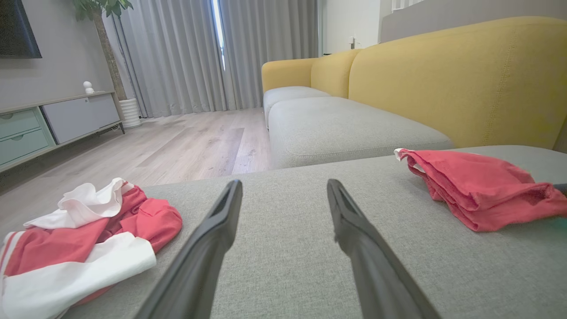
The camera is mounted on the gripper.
Q1. depth of the folded garment @ (478, 191)
A) 46.3 cm
B) 24.0 cm
C) 89.3 cm
A1. B)

Q2. depth of the yellow sofa @ (443, 75)
A) 38.6 cm
B) 74.5 cm
A2. B)

Q3. depth of pixel (231, 69)
A) 335.0 cm
B) 709.8 cm
A3. A)

